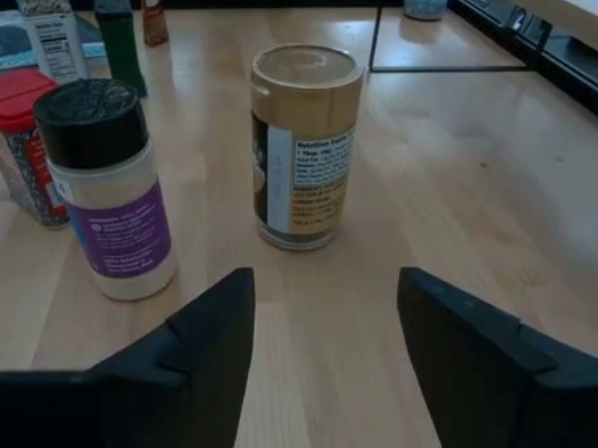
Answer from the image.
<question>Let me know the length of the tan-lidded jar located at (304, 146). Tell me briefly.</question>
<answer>The real-world length of the tan-lidded jar located at (304, 146) comes to approximately 4.8 inches.</answer>
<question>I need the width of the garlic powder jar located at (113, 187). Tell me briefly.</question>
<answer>The real width of the garlic powder jar located at (113, 187) is roughly 1.7 inches.</answer>
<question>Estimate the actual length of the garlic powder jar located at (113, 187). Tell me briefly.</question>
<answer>Along its longest axis, the garlic powder jar located at (113, 187) measures 4.5 inches.</answer>
